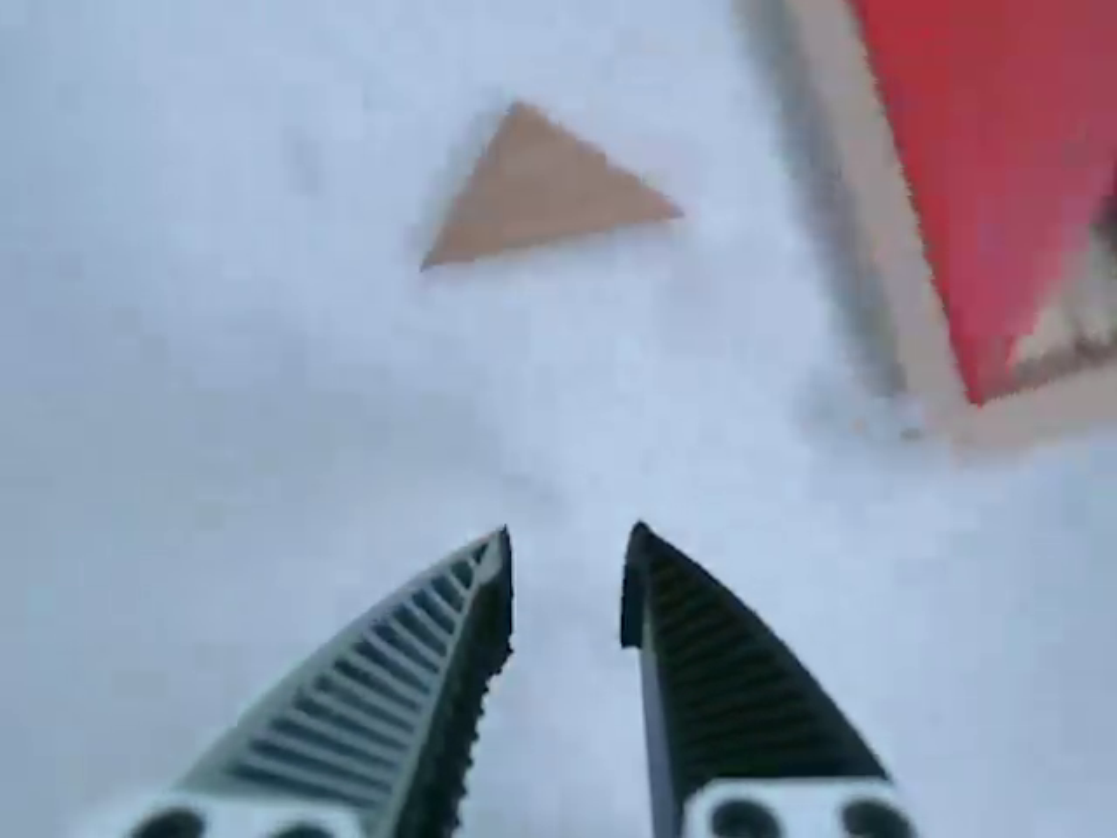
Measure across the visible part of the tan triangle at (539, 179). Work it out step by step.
Actual span ≈ 2.4 cm
Opposite edges: (524, 103), (553, 244)
Span in pixels = √((553 - 524)² + (244 - 103)²) = 144 px
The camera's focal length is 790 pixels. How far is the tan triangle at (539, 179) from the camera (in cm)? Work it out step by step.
Distance = focal length × actual span / span in pixels = 790 × 2.4 / 144 = 13.2 cm
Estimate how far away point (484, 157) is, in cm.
13.9
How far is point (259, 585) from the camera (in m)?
0.176
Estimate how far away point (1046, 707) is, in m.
0.169
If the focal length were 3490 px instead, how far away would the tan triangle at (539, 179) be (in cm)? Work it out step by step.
Distance = focal length × actual span / span in pixels = 3490 × 2.4 / 144 = 58.2 cm
